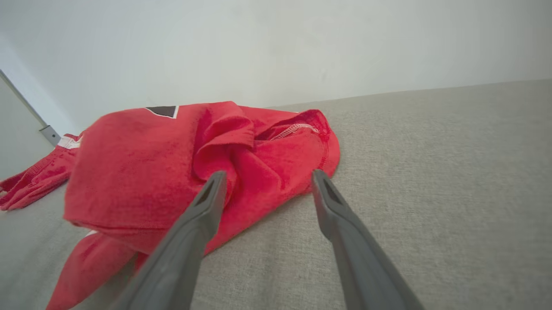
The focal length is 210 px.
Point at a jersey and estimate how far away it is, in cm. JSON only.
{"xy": [181, 172], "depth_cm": 15.2}
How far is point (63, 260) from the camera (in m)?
0.221
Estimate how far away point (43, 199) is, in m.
0.342
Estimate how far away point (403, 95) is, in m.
0.315
